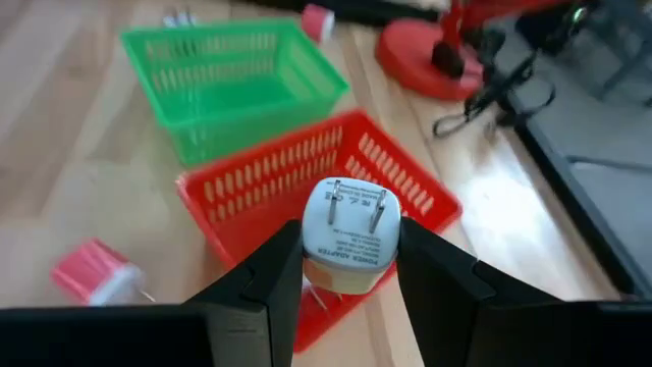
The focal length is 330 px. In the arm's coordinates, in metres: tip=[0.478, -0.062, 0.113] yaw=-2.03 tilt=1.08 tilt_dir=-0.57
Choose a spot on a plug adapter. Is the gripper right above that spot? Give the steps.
Plug adapter: at (346, 237)
Going straight down, the gripper lands at: (358, 239)
Offset right in the image ~ -0.006 m
Offset up in the image ~ -0.005 m
Image right, in the arm's axes = (cos(yaw), sin(yaw)) = (cos(-2.03), sin(-2.03)) = (-0.443, -0.896)
Image up, in the arm's axes = (-sin(yaw), cos(yaw)) = (0.896, -0.443)
Move = offset right * image right + offset up * image up = -0.006 * (-0.443, -0.896) + (-0.005) * (0.896, -0.443) = (-0.002, 0.008) m
Target = tip + move = (0.478, -0.062) + (-0.002, 0.008) = (0.476, -0.054) m
Length of the move = sqrt((-0.002)**2 + 0.008**2) = 0.008 m
Lined up (within 0.02 m)? 0.008 < 0.02, so yes
